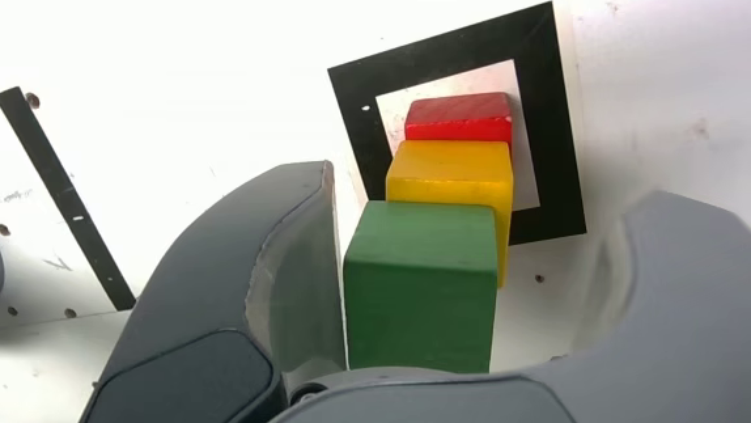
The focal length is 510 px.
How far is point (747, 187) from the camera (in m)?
0.215
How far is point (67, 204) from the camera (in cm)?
30.8
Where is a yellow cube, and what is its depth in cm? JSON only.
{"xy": [450, 173], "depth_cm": 16.7}
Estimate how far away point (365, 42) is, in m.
0.227
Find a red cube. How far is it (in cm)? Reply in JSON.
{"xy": [479, 115], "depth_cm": 19.4}
